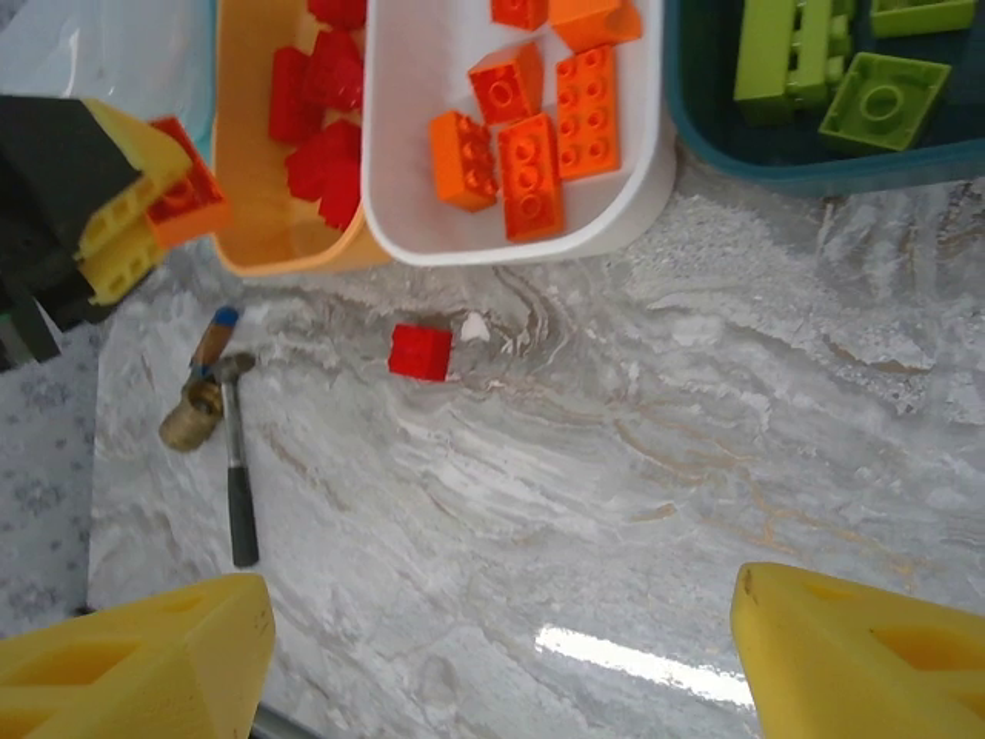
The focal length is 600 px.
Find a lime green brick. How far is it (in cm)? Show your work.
Location: (887, 96)
Endpoints: (842, 84), (925, 124)
Span in pixels = √((925 - 842)² + (124 - 84)²) = 92 px
Actual span ≈ 3.4 cm
Distance = focal length · actual span / span in pixels = 600 · 3.4 / 92 = 22.2 cm
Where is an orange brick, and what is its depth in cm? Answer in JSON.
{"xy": [528, 145], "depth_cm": 32.8}
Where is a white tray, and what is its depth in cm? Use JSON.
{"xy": [422, 42], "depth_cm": 35.4}
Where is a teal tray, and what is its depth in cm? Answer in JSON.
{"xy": [699, 39], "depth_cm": 24.8}
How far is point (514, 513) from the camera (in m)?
0.343
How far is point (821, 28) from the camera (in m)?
0.230
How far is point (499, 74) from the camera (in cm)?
32.5
